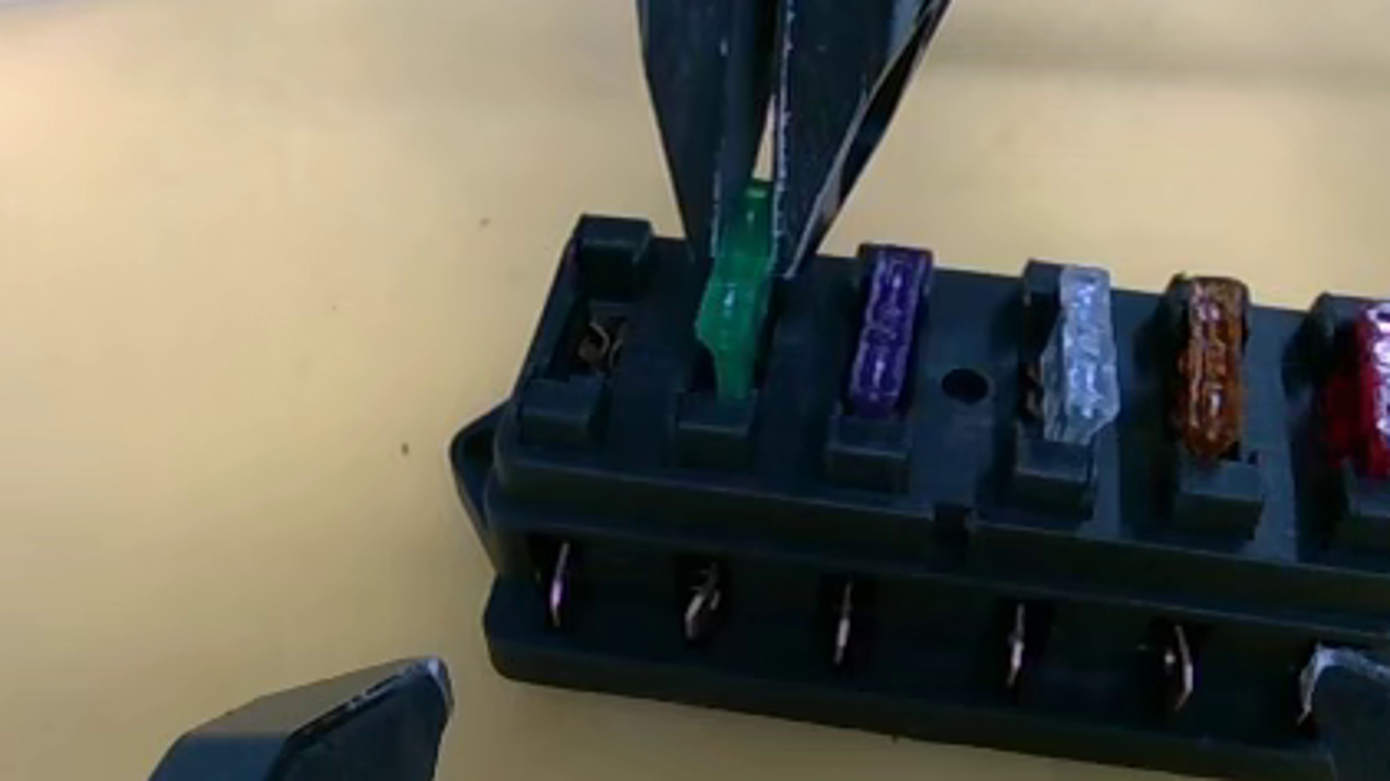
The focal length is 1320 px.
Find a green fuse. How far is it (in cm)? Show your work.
Pixel: (732, 298)
Endpoints: (715, 391), (760, 178)
Span in pixels = √((760 - 715)² + (391 - 178)²) = 218 px
Actual span ≈ 2.1 cm
Depth = focal length × actual span / span in pixels = 1320 × 2.1 / 218 = 12.7 cm
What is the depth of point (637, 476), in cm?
12.5
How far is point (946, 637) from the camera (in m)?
0.135
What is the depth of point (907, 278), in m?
0.128
